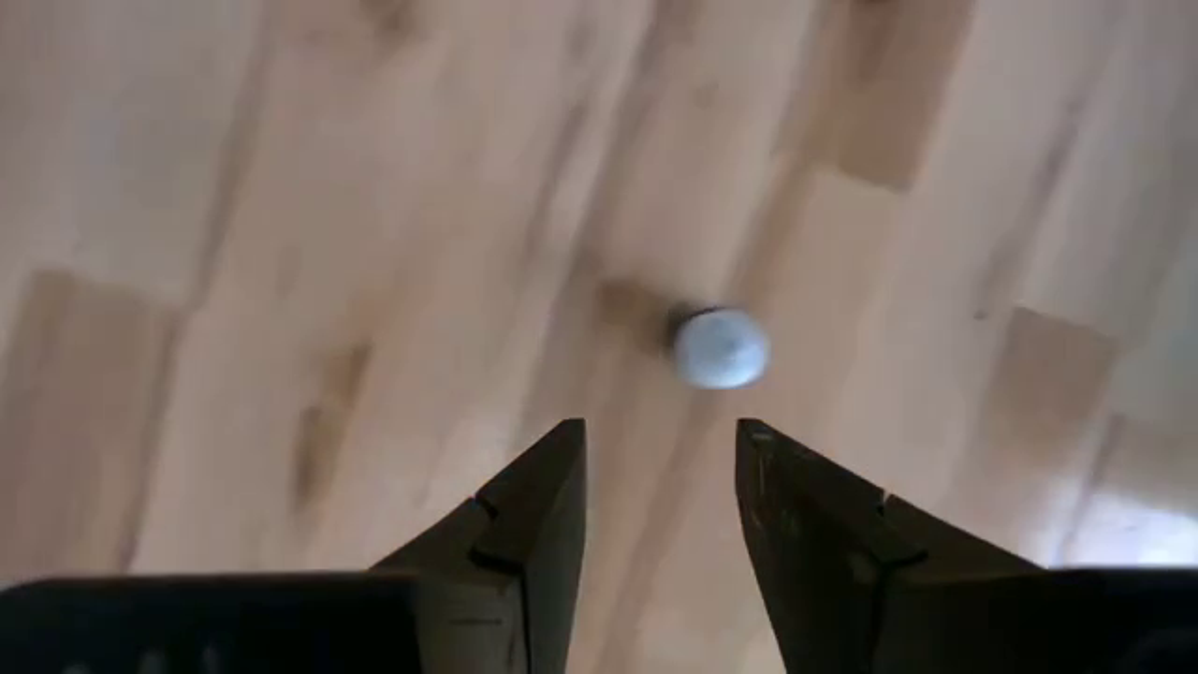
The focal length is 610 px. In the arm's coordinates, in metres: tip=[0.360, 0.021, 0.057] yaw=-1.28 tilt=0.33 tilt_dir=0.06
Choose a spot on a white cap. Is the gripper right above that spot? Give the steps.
White cap: pixel (721, 343)
Going straight down, the gripper lands at: (625, 393)
Gap right in the image ≈ 0.018 m
Gap up in the image ≈ 0.016 m
Image right, in the arm's axes = (cos(yaw), sin(yaw)) = (cos(-1.28), sin(-1.28)) = (0.287, -0.958)
Image up, in the arm's axes = (-sin(yaw), cos(yaw)) = (0.958, 0.287)
Move = gap right · image right + gap up · image up = 0.018 · (0.287, -0.958) + 0.016 · (0.958, 0.287) = (0.020, -0.013) m
Target = tip + move = (0.360, 0.021) + (0.020, -0.013) = (0.380, 0.008) m
Distance to move = √(0.020² + (-0.013)²) = 0.024 m
Lined up (within 0.02 m)? 0.024 ≥ 0.02, so no
